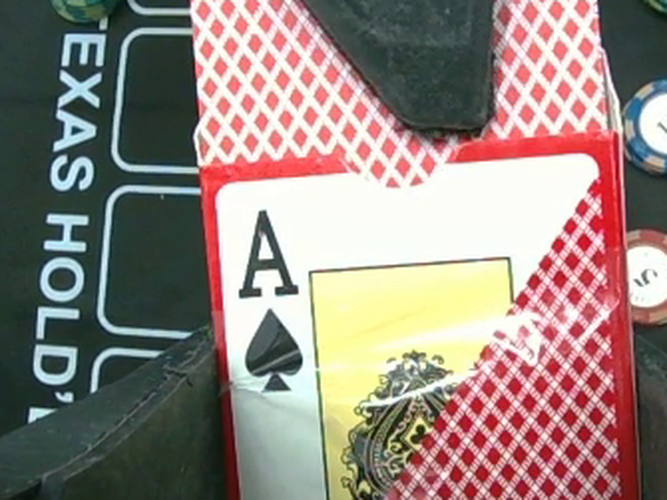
closest to cam between pixel (385, 130) and pixel (68, 154)? Answer: pixel (385, 130)
Where along the depth axis is pixel (648, 146), counting from the camera? Answer: about 0.325 meters
How far away from the viewer does pixel (243, 421) sit? Answer: about 0.122 meters
From where this photo was taken, how far away is pixel (355, 80)? Answer: about 0.124 meters
What's the camera depth reading for pixel (401, 321)? Answer: about 0.118 meters
How far away does pixel (227, 429) sit from the point where this was shot? Answer: about 0.122 meters
What is the distance between pixel (355, 80) and pixel (385, 130), measured point to point? Answer: about 0.009 meters
